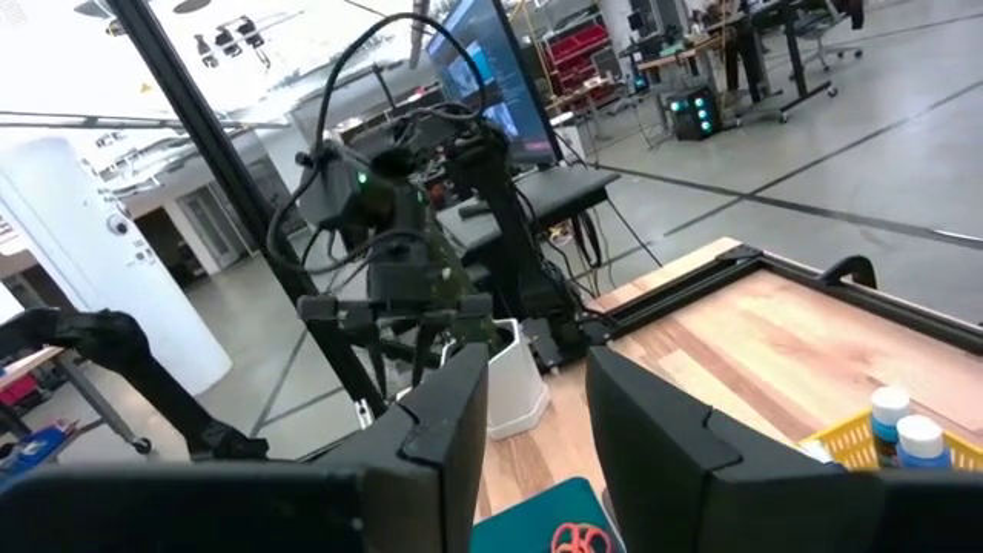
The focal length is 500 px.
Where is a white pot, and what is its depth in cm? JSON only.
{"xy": [516, 386], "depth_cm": 74.1}
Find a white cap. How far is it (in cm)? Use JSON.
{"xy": [919, 432], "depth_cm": 39.3}
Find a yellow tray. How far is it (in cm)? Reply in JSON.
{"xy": [848, 440], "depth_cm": 47.9}
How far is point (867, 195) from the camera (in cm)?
277.2
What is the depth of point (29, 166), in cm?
338.8
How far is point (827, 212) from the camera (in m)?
2.79
